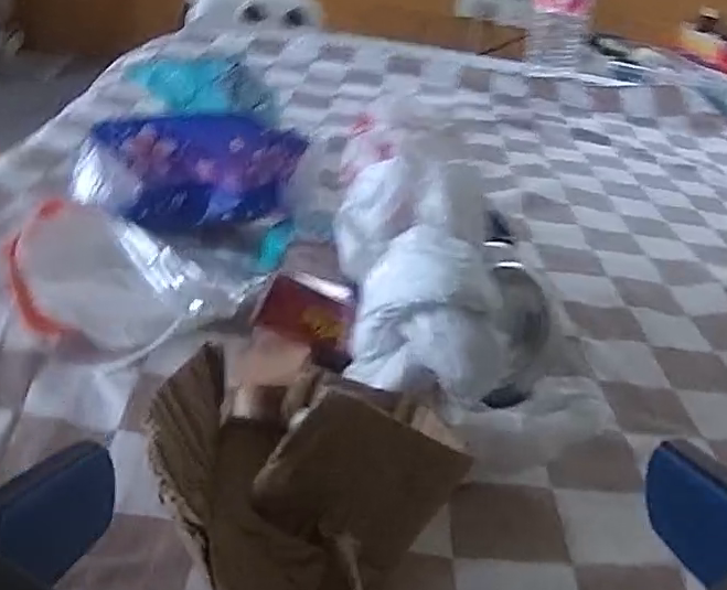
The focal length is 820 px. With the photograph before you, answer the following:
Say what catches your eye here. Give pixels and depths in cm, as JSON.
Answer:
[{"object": "torn cardboard", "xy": [310, 506], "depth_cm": 19.9}]

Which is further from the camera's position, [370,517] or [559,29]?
[559,29]

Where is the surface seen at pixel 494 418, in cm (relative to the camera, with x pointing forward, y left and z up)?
(26.5, -4.3, -4.1)

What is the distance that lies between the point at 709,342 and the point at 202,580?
0.957 feet

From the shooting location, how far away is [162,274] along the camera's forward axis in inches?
12.41

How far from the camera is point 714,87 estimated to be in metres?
1.35

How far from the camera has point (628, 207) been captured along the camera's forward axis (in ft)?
1.90

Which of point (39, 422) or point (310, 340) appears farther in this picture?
point (310, 340)

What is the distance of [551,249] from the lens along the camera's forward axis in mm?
482

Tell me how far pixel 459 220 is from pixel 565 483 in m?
0.10

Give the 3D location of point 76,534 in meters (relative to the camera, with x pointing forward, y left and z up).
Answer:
(0.116, 0.043, -0.036)

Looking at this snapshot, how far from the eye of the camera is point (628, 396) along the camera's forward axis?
0.34 m

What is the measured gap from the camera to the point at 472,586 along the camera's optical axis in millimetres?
228

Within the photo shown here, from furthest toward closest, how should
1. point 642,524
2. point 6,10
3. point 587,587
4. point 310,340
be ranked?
point 6,10
point 310,340
point 642,524
point 587,587

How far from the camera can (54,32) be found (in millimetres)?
1623

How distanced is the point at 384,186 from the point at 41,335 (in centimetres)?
15.1

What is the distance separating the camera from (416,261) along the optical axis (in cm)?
26.1

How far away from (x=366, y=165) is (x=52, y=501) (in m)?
0.20
